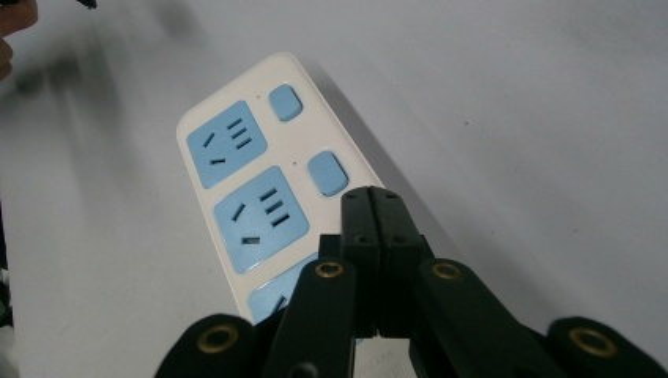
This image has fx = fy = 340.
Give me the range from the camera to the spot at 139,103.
229 mm.
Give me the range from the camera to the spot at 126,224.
195 mm.
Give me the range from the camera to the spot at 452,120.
160 mm.
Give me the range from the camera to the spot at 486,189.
144 mm.
